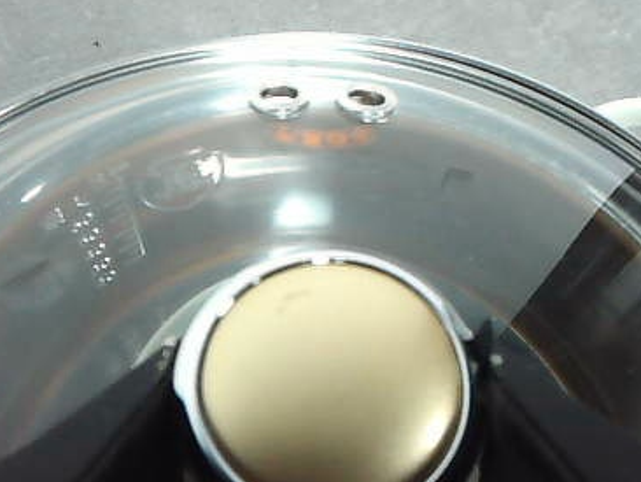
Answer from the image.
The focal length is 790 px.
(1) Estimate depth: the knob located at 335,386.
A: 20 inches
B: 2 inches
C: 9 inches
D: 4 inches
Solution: D
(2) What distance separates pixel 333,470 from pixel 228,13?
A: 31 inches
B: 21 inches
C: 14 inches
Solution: C
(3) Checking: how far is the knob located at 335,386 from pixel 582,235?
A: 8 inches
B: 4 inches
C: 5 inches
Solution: B
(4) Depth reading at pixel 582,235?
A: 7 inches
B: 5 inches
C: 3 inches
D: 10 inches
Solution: A
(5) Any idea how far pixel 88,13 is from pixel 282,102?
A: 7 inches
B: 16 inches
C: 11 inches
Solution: C
